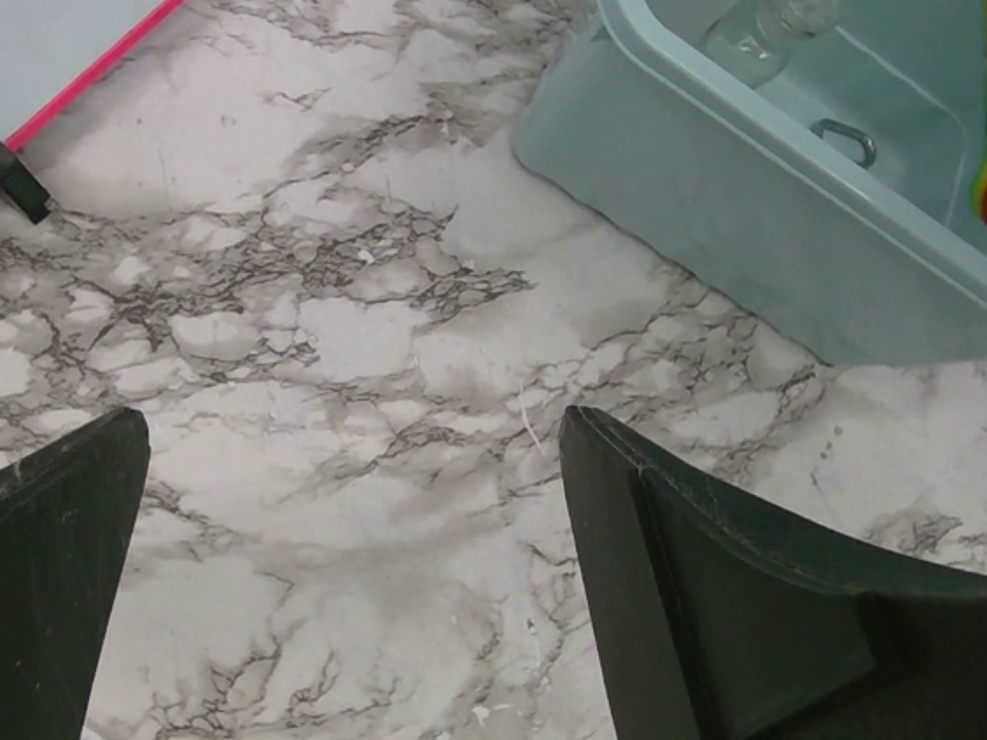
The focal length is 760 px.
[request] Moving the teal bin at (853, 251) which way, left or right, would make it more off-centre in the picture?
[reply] Right.
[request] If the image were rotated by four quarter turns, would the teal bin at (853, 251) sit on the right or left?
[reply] Right.
